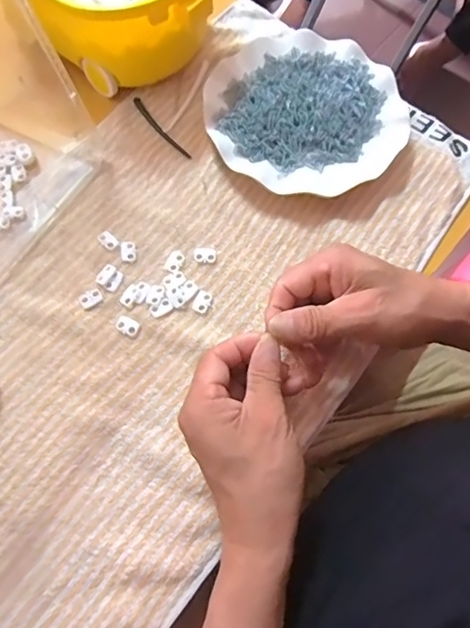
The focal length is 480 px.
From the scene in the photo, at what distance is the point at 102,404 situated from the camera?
0.370 m

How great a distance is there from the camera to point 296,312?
32.0cm

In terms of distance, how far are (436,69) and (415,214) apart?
905mm

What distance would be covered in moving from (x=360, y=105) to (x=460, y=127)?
0.899 metres

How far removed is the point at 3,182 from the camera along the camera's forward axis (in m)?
0.426

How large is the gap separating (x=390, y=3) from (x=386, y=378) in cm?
116.7

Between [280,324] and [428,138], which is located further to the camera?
[428,138]

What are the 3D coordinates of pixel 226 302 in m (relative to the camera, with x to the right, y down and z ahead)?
(-0.007, -0.010, 0.400)

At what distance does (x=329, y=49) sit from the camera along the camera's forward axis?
0.467 metres

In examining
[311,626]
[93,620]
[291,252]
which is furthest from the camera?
[291,252]

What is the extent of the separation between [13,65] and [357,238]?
0.384m

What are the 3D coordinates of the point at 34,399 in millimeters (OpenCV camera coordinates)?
(-155, 66, 372)

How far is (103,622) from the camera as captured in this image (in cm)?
32.3

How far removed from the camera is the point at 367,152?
43.3 centimetres

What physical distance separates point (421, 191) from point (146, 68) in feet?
0.911

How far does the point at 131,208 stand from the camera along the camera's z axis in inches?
16.78

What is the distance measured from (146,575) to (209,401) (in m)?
0.136

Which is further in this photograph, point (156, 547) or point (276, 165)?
point (276, 165)

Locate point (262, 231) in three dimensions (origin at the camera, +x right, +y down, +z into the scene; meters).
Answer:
(0.024, -0.074, 0.422)

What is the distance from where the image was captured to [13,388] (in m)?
0.375

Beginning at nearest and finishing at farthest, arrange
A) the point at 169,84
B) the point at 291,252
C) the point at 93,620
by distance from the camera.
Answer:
the point at 93,620, the point at 291,252, the point at 169,84

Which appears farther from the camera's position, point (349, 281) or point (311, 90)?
point (311, 90)

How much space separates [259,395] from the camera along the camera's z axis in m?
0.302
